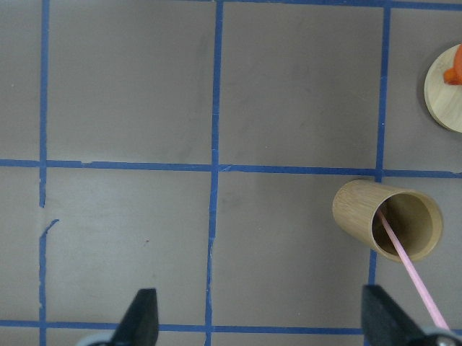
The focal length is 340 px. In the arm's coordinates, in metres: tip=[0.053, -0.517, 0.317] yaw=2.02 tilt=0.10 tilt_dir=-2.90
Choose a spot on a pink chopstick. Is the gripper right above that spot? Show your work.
Pink chopstick: at (410, 269)
Spot straight below the gripper: (237, 210)
Gap right in the image ≈ 0.175 m
Gap up in the image ≈ -0.049 m
Image right, in the arm's axes = (cos(yaw), sin(yaw)) = (cos(2.02), sin(2.02)) = (-0.434, 0.901)
Image up, in the arm's axes = (-sin(yaw), cos(yaw)) = (-0.901, -0.434)
Move = gap right · image right + gap up · image up = 0.175 · (-0.434, 0.901) + (-0.049) · (-0.901, -0.434) = (-0.032, 0.179) m
New position = tip + move = (0.053, -0.517) + (-0.032, 0.179) = (0.021, -0.338) m
Length of the move = √((-0.032)² + 0.179²) = 0.182 m
Lined up (within 0.02 m)? 0.182 ≥ 0.02, so no
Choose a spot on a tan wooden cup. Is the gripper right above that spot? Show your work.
Tan wooden cup: at (386, 224)
Spot straight below the gripper: (237, 210)
Gap right in the image ≈ 0.177 m
Gap up in the image ≈ -0.011 m
Image right, in the arm's axes = (cos(yaw), sin(yaw)) = (cos(2.02), sin(2.02)) = (-0.434, 0.901)
Image up, in the arm's axes = (-sin(yaw), cos(yaw)) = (-0.901, -0.434)
Move = gap right · image right + gap up · image up = 0.177 · (-0.434, 0.901) + (-0.011) · (-0.901, -0.434) = (-0.067, 0.164) m
New position = tip + move = (0.053, -0.517) + (-0.067, 0.164) = (-0.014, -0.353) m
Length of the move = √((-0.067)² + 0.164²) = 0.177 m
Lined up (within 0.02 m)? 0.177 ≥ 0.02, so no
